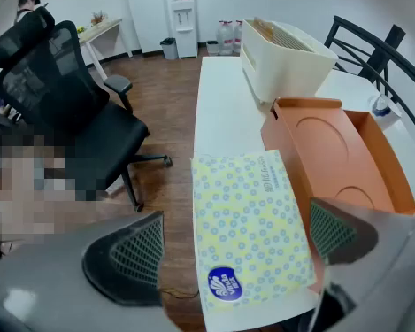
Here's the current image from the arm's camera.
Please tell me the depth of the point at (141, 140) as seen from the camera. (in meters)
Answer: 0.585 m, roughly.
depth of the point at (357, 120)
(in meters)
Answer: Somewhere near 0.160 m.
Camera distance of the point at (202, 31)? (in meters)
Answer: About 1.471 m.
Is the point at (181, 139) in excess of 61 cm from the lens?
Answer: Yep
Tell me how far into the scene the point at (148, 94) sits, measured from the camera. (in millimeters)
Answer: It's roughly 1301 mm from the lens.
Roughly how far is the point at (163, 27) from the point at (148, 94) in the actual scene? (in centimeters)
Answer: My estimate is 120.3 cm.
